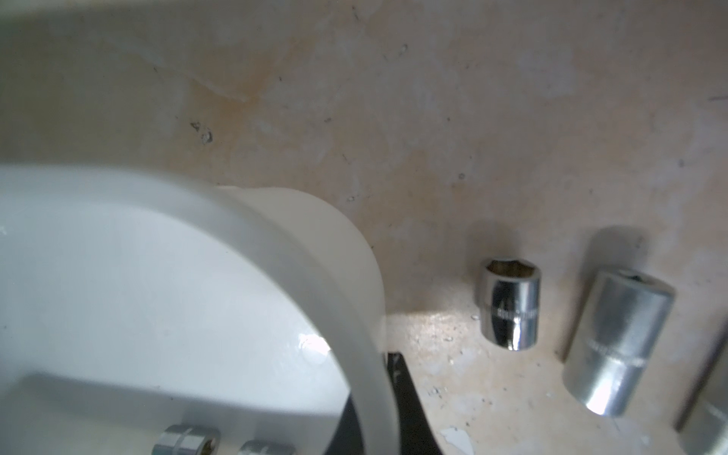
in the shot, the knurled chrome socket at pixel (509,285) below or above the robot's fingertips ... above
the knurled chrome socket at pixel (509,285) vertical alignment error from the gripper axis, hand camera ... up 0.032 metres
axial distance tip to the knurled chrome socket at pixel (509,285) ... 0.005 metres
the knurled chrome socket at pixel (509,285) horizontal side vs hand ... right
